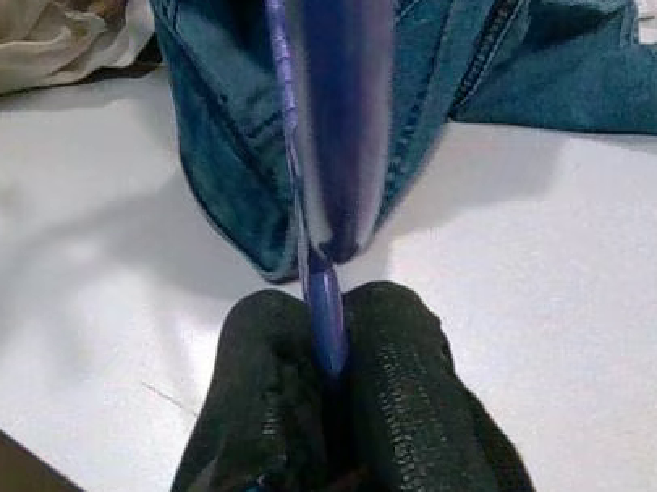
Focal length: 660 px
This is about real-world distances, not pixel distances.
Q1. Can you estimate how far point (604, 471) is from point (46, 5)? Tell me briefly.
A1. About 362 mm, straight-line.

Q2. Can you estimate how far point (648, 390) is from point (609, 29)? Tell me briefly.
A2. About 189 mm, straight-line.

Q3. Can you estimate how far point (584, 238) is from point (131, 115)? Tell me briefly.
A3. About 235 mm, straight-line.

